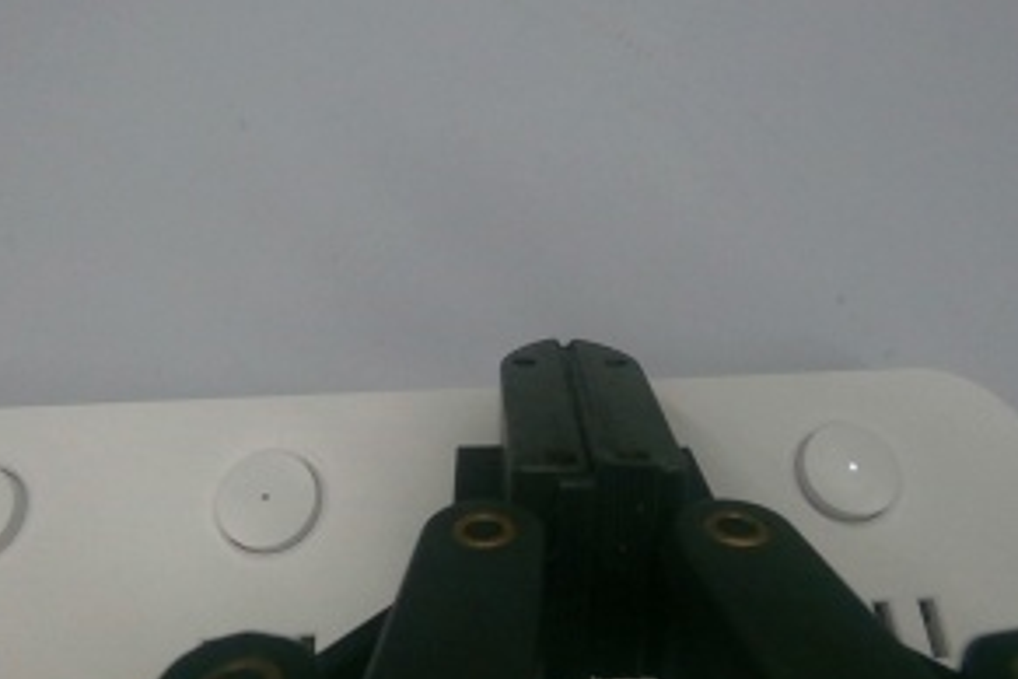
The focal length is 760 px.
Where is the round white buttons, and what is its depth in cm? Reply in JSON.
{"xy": [267, 502], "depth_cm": 10.6}
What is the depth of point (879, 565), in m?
0.10
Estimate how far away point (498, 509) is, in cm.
7.1
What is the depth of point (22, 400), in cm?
14.8
